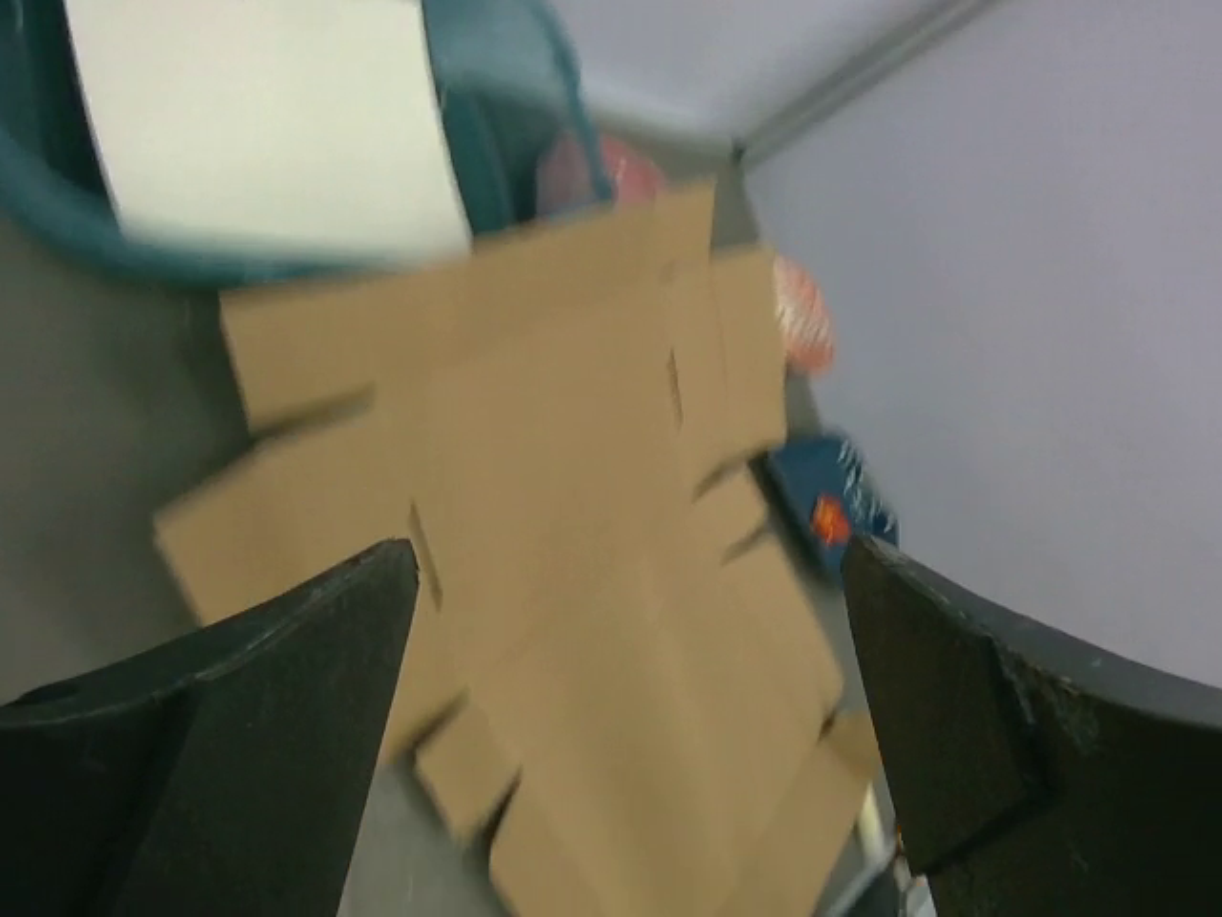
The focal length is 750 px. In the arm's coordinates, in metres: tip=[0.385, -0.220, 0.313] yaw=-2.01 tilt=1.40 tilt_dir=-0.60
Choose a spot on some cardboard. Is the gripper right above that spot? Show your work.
Cardboard: pixel (621, 677)
Spot straight below the gripper: (207, 708)
Error right in the image: about 0.257 m
Error up in the image: about 0.047 m
Image right, in the arm's axes = (cos(yaw), sin(yaw)) = (cos(-2.01), sin(-2.01)) = (-0.425, -0.905)
Image up, in the arm's axes = (-sin(yaw), cos(yaw)) = (0.905, -0.425)
Move = error right * image right + error up * image up = 0.257 * (-0.425, -0.905) + 0.047 * (0.905, -0.425) = (-0.067, -0.253) m
Target = tip + move = (0.385, -0.220) + (-0.067, -0.253) = (0.318, -0.473) m
Length of the move = sqrt((-0.067)^2 + (-0.253)^2) = 0.262 m
Lined up (within 0.02 m)? 0.262 >= 0.02, so no
